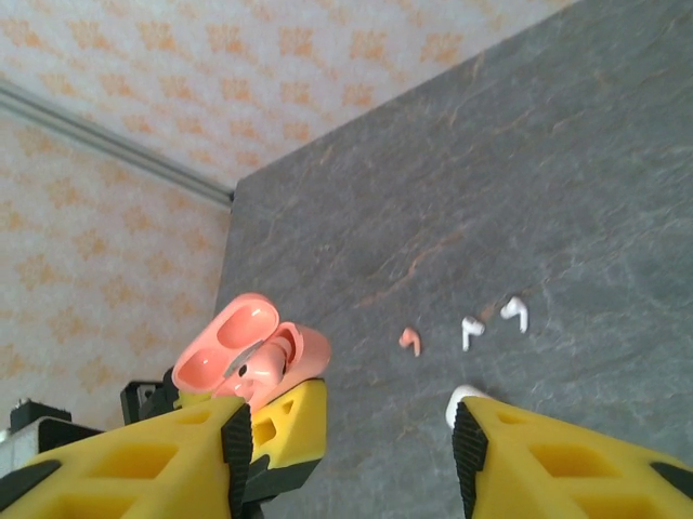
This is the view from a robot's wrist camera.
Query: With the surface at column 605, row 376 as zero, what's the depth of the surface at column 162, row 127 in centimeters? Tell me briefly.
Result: Just about 40 centimetres.
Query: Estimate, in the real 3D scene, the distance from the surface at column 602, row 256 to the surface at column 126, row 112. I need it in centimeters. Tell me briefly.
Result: They're about 74 centimetres apart.
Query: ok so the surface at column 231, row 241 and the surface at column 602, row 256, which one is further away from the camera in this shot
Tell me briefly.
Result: The surface at column 231, row 241 is farther.
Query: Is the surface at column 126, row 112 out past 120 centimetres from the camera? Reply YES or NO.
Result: NO
